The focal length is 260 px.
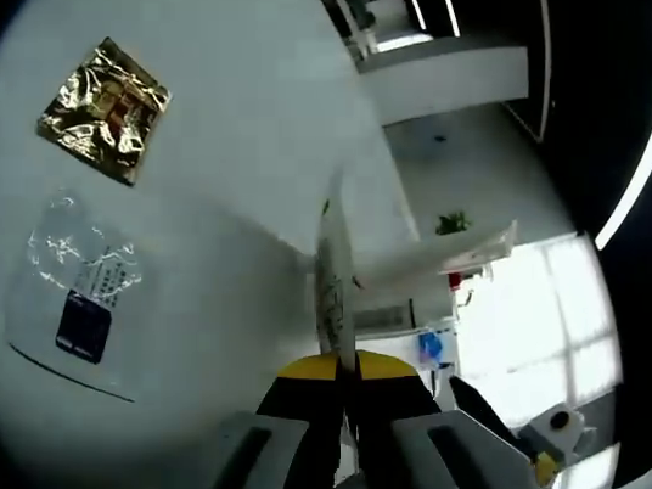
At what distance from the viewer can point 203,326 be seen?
11.6cm

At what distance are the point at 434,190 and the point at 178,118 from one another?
114.65 inches

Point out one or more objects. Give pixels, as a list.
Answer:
- dark label [76, 297]
- crinkled gold foil packet [105, 111]

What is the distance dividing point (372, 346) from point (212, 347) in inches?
10.74

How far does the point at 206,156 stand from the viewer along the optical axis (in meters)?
0.139

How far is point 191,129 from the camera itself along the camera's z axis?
5.07 inches

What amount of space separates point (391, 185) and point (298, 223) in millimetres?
743

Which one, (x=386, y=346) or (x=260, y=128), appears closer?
(x=260, y=128)

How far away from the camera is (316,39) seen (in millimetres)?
431

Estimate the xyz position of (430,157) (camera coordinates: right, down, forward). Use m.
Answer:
(1.263, -1.068, 2.851)

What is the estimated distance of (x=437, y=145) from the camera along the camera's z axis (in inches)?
113.03

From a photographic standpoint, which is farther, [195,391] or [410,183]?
[410,183]

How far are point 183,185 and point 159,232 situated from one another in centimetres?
3.1

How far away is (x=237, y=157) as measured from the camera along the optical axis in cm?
16.7

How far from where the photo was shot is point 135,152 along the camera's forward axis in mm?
93

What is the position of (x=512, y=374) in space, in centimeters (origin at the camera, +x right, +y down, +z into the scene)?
(157.7, 112.5, 156.8)

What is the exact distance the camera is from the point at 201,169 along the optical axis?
0.134 meters

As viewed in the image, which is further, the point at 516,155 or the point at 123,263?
the point at 516,155
